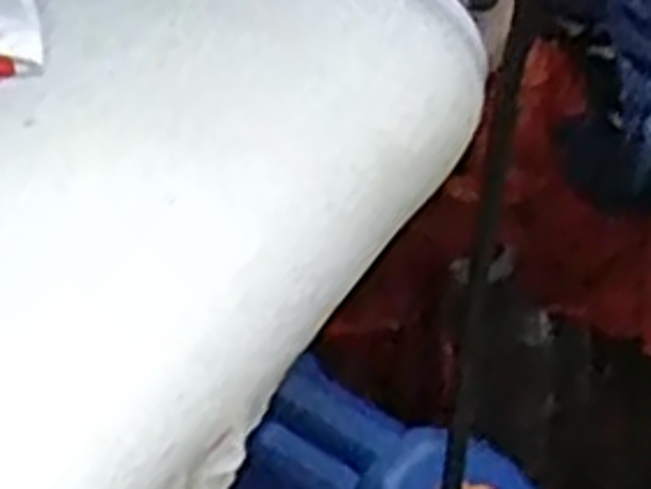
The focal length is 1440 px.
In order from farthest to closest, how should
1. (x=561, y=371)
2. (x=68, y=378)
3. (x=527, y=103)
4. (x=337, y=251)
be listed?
1. (x=561, y=371)
2. (x=527, y=103)
3. (x=337, y=251)
4. (x=68, y=378)

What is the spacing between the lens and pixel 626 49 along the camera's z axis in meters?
0.776

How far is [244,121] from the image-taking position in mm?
438

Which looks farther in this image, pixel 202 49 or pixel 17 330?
pixel 202 49

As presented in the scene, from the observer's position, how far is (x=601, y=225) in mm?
885

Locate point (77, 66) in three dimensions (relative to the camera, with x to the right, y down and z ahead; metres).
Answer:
(-0.074, -0.053, 0.443)

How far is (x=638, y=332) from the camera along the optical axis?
36.25 inches

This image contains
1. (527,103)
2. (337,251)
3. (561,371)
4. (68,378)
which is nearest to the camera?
(68,378)

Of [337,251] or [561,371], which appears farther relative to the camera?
[561,371]

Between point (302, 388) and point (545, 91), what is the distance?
226 millimetres

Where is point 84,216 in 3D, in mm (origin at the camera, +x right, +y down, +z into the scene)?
(-66, -7, 401)

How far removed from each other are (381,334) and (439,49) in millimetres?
600

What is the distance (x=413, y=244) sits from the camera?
1.007m

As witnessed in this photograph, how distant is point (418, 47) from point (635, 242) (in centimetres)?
43.5

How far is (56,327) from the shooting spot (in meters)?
0.379

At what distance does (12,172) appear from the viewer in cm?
40.9

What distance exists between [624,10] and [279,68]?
1.183 ft

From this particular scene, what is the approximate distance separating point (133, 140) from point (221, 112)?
0.098 ft

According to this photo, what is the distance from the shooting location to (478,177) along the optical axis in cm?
93.8

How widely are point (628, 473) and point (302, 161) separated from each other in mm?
725

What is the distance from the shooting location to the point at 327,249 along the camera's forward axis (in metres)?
0.430

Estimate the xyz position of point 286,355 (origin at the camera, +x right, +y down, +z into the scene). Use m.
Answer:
(-0.011, 0.032, 0.416)
